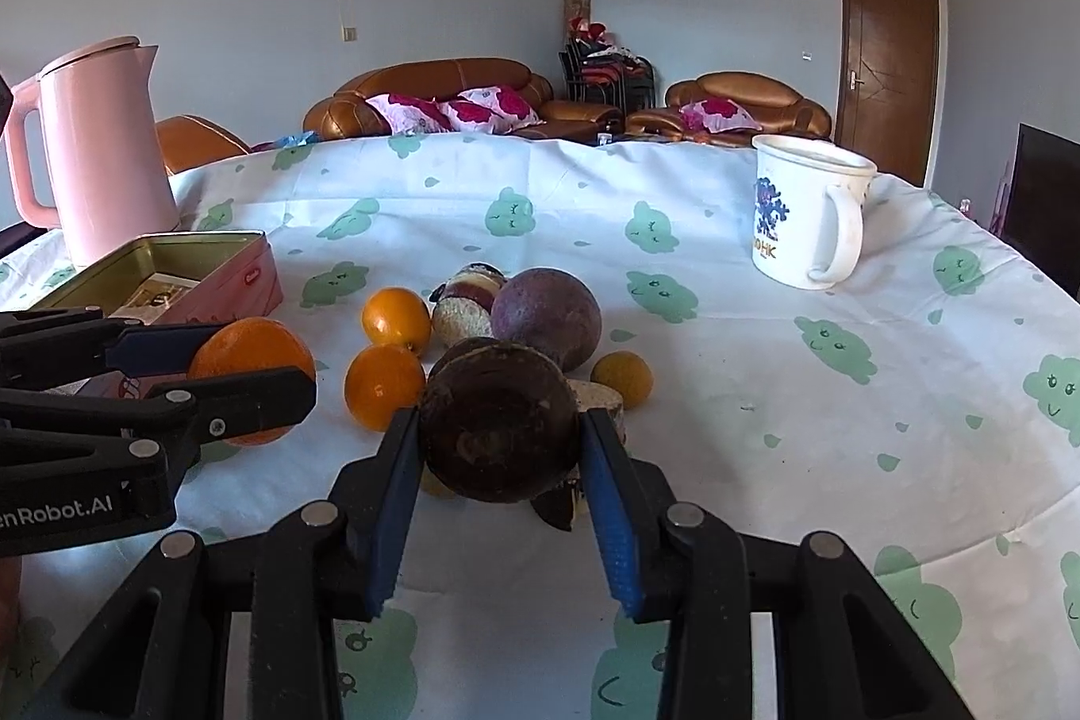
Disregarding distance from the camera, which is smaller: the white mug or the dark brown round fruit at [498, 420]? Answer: dark brown round fruit
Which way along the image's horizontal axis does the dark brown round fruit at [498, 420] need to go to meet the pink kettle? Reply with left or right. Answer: left
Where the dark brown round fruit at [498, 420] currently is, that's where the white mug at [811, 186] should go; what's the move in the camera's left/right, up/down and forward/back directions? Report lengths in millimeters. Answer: left by 205; down by 100; back by 157
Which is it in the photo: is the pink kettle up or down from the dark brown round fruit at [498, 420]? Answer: up
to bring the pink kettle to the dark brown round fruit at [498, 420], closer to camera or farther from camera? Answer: closer
